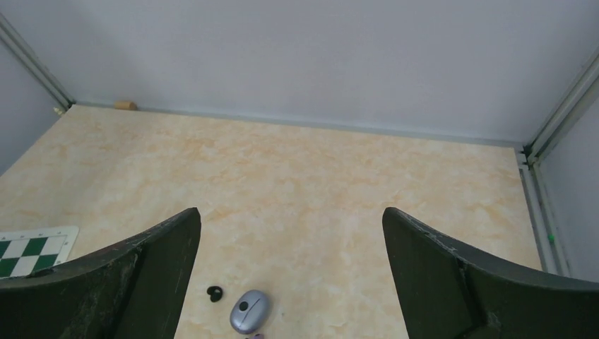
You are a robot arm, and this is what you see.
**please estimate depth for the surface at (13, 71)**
Approximately 76.0 cm

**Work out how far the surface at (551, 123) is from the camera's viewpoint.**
Approximately 56.2 cm

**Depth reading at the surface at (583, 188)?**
Approximately 48.4 cm

